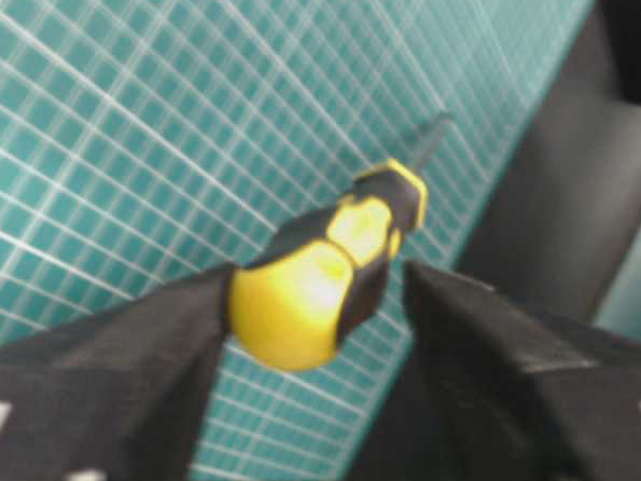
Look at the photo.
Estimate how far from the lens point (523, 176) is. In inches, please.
15.4 inches

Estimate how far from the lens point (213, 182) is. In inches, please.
9.1 inches

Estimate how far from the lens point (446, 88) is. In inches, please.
12.0 inches

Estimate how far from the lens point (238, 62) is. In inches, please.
8.6 inches

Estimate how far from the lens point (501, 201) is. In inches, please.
15.1 inches

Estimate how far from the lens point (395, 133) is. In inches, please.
11.5 inches

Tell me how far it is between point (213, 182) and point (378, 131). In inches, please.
3.2 inches

